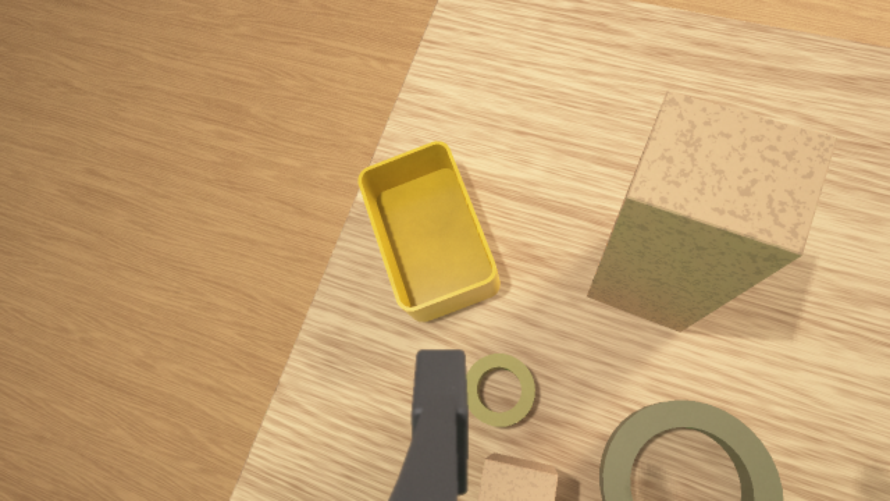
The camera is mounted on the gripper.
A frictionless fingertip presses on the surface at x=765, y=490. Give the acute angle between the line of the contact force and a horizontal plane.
About 90 degrees
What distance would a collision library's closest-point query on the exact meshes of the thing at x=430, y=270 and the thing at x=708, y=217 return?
About 6.7 cm
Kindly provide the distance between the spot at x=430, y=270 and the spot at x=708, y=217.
About 25.6 cm
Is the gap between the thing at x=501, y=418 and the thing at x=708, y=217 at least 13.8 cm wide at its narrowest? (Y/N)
N
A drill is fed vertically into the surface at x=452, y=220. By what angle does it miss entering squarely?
About 0 degrees
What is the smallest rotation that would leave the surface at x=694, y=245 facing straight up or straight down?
About 90 degrees
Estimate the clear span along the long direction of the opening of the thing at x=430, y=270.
About 11.6 cm
